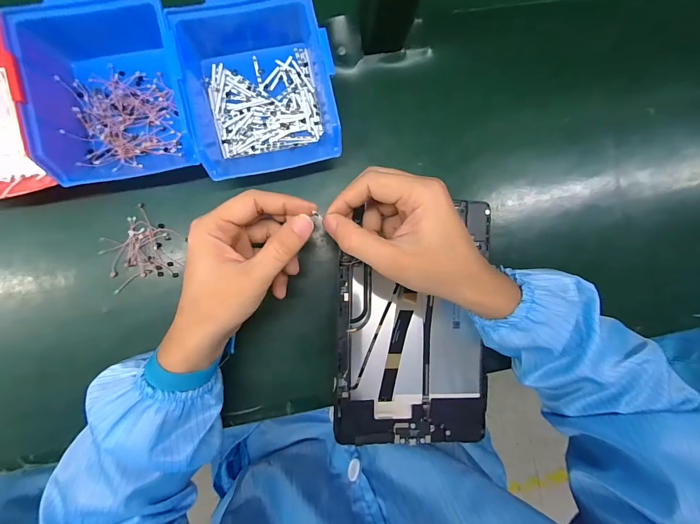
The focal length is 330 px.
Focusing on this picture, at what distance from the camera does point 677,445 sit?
24.0 centimetres

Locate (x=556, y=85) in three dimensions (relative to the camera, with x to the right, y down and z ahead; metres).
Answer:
(0.233, -0.200, 0.373)

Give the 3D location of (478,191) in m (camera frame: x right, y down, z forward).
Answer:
(0.141, -0.077, 0.361)

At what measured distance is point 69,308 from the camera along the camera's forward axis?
1.064 feet

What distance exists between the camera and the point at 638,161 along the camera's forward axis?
0.373m

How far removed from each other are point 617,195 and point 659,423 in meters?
0.240

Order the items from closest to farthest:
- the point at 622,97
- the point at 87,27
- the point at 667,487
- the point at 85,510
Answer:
the point at 667,487
the point at 85,510
the point at 87,27
the point at 622,97

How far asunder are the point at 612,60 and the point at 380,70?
25.5 cm

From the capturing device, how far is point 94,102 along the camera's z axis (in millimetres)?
314

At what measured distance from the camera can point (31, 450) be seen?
32.1 centimetres

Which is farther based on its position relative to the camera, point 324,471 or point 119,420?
point 324,471

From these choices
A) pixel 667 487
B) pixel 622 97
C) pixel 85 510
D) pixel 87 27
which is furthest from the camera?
pixel 622 97

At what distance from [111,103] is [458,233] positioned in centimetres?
34.2

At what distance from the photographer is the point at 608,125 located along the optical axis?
371 mm

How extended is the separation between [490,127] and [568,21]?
0.456 ft

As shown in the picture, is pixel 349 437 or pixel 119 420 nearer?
pixel 119 420

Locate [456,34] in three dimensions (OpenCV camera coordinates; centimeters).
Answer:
(11.5, -24.7, 35.9)

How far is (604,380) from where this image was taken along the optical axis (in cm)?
26.6

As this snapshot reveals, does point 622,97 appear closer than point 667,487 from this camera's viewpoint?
No

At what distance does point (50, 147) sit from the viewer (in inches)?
10.84

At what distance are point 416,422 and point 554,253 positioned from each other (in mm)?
238

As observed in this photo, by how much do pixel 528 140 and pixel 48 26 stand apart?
470mm

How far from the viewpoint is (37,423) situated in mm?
323
